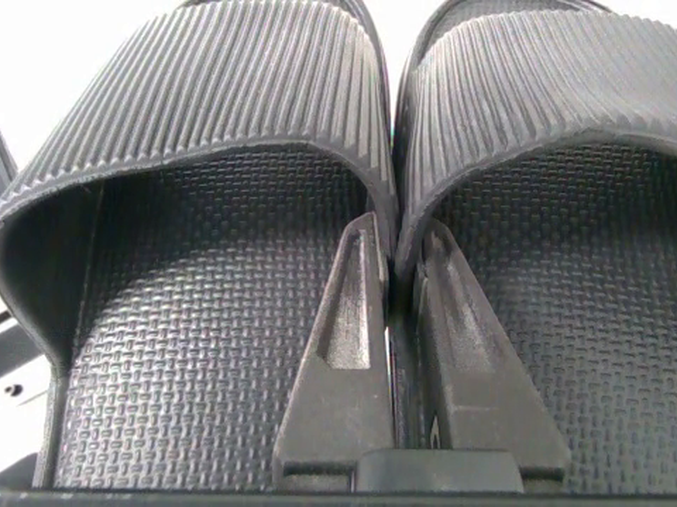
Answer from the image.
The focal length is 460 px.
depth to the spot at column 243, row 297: 14.7 centimeters
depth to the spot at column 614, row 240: 14.8 centimeters
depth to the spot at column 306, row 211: 15.3 centimeters
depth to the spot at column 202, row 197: 15.9 centimeters
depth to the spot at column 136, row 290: 14.8 centimeters
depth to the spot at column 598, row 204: 15.2 centimeters
